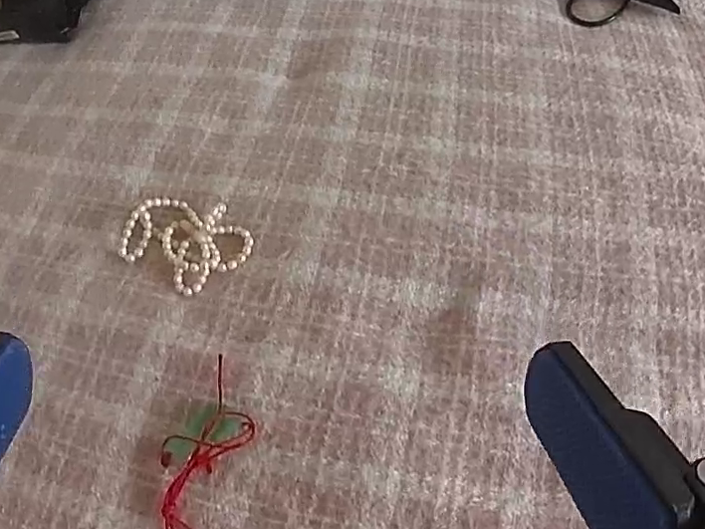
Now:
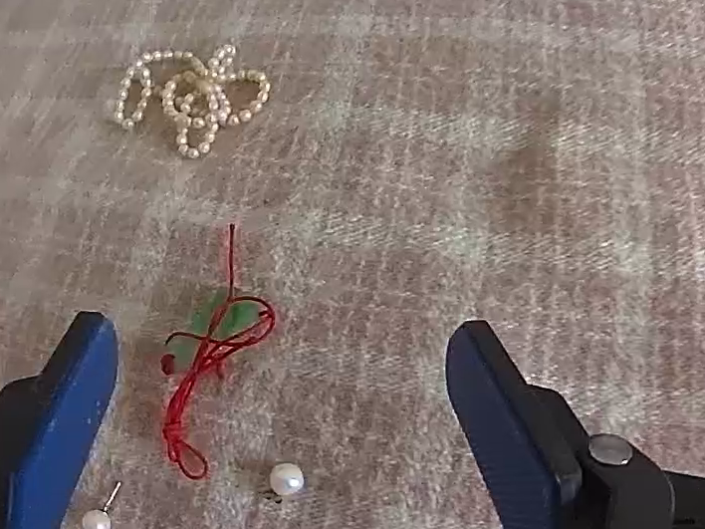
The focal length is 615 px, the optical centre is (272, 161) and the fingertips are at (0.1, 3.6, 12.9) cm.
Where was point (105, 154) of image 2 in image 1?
[110, 282]
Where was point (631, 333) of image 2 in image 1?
[526, 450]
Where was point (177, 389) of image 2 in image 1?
[174, 479]
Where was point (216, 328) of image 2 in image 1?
[208, 434]
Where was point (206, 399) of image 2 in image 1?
[197, 488]
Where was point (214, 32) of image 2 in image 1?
[206, 187]
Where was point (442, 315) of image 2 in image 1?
[383, 433]
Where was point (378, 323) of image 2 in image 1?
[334, 436]
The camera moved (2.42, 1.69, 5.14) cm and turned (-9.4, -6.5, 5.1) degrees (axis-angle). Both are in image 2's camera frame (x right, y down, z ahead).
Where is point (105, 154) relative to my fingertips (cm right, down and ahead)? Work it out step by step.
Same point in image 1: (110, 282)
Lens distortion: small
Corrected for the turn = (110, 282) rotated by (9.4, 6.5, -5.1) degrees = (192, 188)
Shift in x = 192 − 105 = 87 px
Pixels from centre = 192 − 272 = -80 px
Depth = (focal length × move right − pixels from centre × move ahead) / shift = (615 × 2.42 − (-80) × 5.14) / 87 = (1488.3 − (-411.2)) / 87 = 1899.5 / 87 = 21.8 cm
Right of the camera ≈ -6.1 cm
Down from the camera ≈ -0.2 cm
Offset = (right, down, depth) − fingertips = (-6.1, -0.2, 21.8) − (0.1, 3.6, 12.9) = (-6.2, -3.8, 8.9) cm
Between the fingers? no
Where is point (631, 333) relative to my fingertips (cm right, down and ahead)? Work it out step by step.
Same point in image 1: (526, 450)
Lens distortion: too large to triangulate
Depth by eye ≈ 13.8 cm
Right of the camera ≈ 9.5 cm
Down from the camera ≈ 4.5 cm
Offset = (right, down, depth) − fingertips = (9.5, 4.5, 13.8) − (0.1, 3.6, 12.9) = (9.4, 0.9, 0.9) cm
Between the fingers? no
